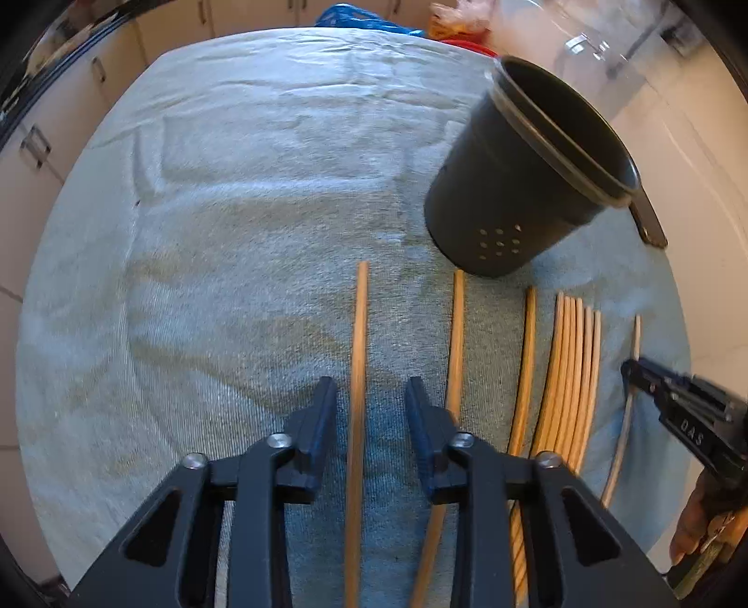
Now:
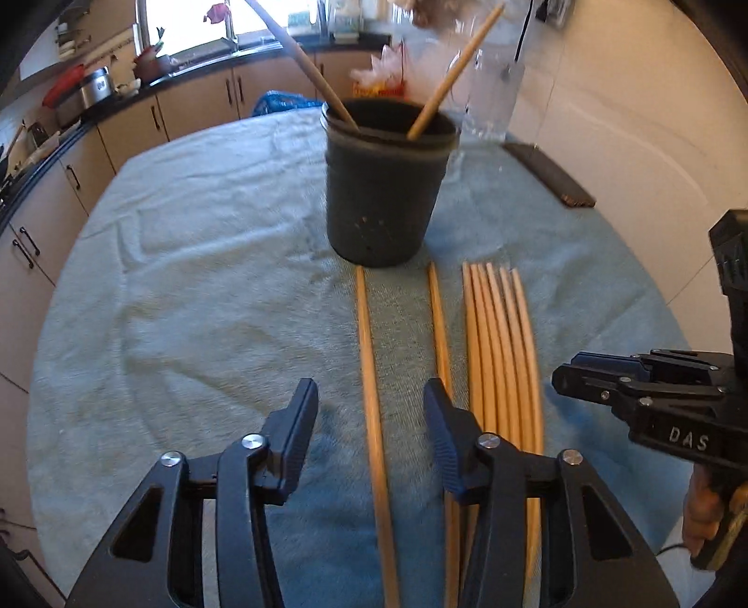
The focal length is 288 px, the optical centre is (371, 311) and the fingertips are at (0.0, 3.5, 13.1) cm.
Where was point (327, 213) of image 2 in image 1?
[433, 184]
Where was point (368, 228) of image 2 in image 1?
[496, 240]
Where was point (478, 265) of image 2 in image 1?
[571, 299]
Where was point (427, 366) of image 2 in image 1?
[505, 415]
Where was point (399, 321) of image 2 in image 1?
[490, 353]
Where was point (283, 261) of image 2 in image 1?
[363, 237]
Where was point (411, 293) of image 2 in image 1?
[506, 319]
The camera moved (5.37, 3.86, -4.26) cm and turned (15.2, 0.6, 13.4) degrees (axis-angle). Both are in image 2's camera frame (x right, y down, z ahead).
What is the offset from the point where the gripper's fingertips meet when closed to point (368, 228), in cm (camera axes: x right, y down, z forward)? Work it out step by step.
Same point in image 1: (496, 240)
Lens distortion: small
Without the rotation = (496, 240) rotated by (-15.2, -0.6, -13.4) degrees = (477, 292)
Parallax in x = 477 - 368 = 109 px
Pixels from centre = 477 - 371 = 106 px
Depth = (focal length · move right - pixels from centre · move ahead) / parallax = (288 · 5.37 - 106 · (-4.26)) / 109 = (1546.56 - (-451.56)) / 109 = 1998.12 / 109 = 18.3 cm
Right of the camera = (x - centre x) · depth / focal length = (368 - 371) · 18.3 / 288 = -0.2 cm
Down from the camera = (y - centre y) · depth / focal length = (228 - 311) · 18.3 / 288 = -5.3 cm
From the fingertips = (right, down, depth) - fingertips = (-0.2, -5.3, 18.3) - (0.0, 3.5, 13.1) = (-0.2, -8.8, 5.2) cm
Between the fingers? no
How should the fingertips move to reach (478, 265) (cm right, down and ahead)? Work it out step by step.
Same point in image 1: (571, 299)
Lens distortion: too large to triangulate
Depth by eye ≈ 21.0 cm
Right of the camera ≈ 8.3 cm
Down from the camera ≈ -3.5 cm
From the fingertips = (right, down, depth) - fingertips = (8.3, -3.5, 21.0) - (0.0, 3.5, 13.1) = (8.3, -7.0, 7.9) cm
Between the fingers? no
